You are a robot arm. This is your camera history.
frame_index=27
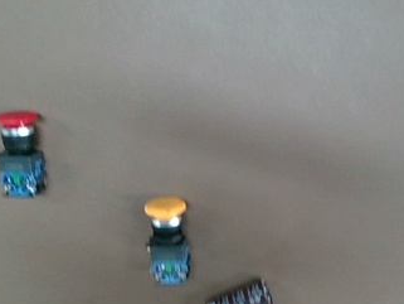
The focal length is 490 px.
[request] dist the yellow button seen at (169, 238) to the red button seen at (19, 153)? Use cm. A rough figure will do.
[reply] 16 centimeters
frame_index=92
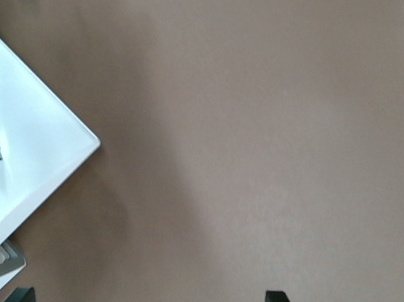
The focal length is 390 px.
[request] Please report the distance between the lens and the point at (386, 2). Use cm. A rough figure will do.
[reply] 43 centimeters
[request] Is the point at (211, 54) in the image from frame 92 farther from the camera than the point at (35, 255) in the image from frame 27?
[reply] no
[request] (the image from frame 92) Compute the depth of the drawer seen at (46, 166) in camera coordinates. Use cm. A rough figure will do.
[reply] 34 centimeters
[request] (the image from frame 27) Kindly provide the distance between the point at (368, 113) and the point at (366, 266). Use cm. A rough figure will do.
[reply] 15 centimeters
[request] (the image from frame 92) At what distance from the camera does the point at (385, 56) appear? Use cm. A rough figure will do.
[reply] 43 centimeters
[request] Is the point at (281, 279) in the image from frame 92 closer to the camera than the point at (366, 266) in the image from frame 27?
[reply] yes
